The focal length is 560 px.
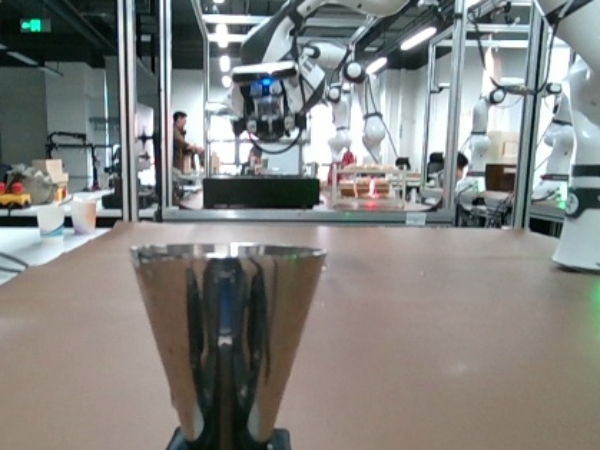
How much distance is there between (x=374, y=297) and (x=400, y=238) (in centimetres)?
66.0

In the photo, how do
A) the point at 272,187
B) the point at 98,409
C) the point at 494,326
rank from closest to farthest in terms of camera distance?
the point at 98,409 → the point at 494,326 → the point at 272,187

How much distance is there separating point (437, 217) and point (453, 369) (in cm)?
189.7

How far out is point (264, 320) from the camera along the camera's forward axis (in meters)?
0.107

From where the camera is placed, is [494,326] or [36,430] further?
[494,326]

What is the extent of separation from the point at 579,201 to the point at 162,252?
1.055 meters

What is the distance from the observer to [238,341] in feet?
0.352

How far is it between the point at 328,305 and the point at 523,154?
117.8 centimetres

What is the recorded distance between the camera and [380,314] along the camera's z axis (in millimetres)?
698

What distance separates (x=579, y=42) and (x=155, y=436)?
89.3 centimetres

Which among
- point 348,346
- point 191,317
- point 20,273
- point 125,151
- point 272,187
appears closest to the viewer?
point 191,317

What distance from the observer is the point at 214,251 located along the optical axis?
0.362 feet

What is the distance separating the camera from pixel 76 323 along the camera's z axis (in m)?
0.613

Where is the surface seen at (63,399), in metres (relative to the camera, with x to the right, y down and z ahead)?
(-0.185, 0.136, 0.413)

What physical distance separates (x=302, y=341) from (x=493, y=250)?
809 mm

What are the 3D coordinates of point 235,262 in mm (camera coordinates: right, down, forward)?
(-12, 7, 103)

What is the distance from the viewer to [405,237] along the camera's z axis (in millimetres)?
1462

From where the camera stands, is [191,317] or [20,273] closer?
[191,317]

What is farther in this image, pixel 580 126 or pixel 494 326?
pixel 580 126

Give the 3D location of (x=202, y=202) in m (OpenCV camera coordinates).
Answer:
(-0.441, -0.098, 2.500)

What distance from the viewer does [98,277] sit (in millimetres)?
871

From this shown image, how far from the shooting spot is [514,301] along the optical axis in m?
0.779

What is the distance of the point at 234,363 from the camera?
0.357ft
